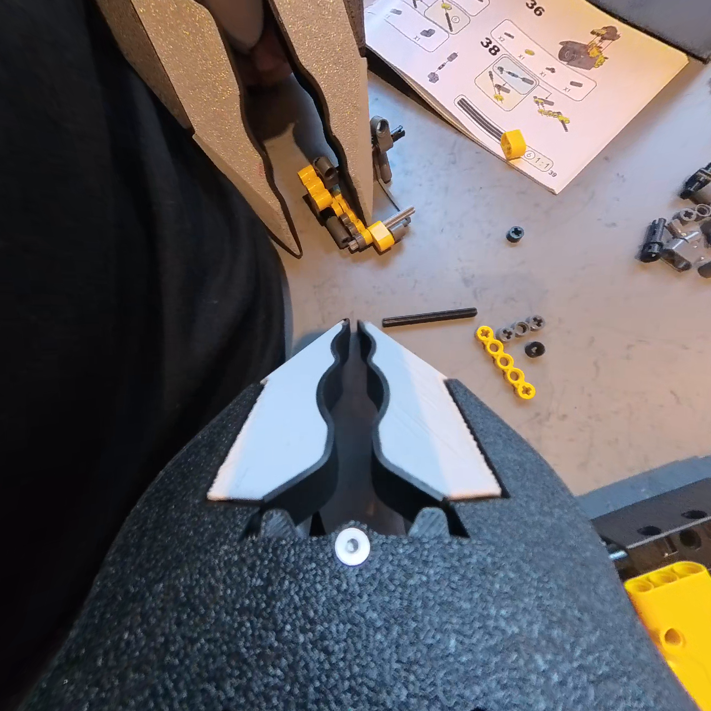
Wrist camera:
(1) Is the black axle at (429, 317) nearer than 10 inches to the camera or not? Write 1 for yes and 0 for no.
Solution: 1
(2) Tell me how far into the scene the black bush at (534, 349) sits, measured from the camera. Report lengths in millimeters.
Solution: Roughly 145 millimeters.
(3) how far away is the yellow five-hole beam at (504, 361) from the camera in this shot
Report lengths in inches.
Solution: Looks like 5.7 inches.
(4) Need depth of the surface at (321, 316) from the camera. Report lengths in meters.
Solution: Approximately 0.157 meters.
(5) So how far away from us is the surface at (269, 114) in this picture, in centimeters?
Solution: Somewhere near 19.3 centimeters.
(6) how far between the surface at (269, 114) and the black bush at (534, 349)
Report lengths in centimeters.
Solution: Around 21.4 centimeters, point to point.
